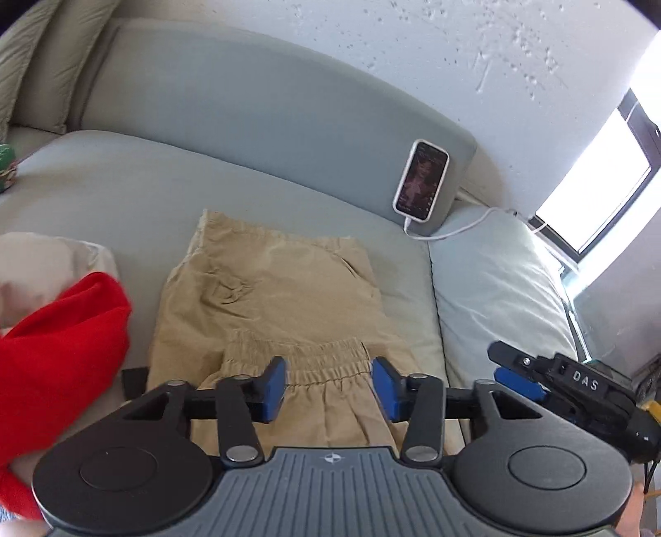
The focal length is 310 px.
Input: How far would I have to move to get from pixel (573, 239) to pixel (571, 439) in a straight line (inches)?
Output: ~51.3 in
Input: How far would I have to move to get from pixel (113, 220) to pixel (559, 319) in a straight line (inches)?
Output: ~28.3 in
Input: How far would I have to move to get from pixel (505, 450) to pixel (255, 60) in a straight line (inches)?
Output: ~24.1 in
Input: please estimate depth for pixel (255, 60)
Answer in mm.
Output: ~433 mm
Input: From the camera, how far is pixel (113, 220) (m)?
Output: ~0.299 m
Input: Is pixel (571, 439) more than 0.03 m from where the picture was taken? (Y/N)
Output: Y
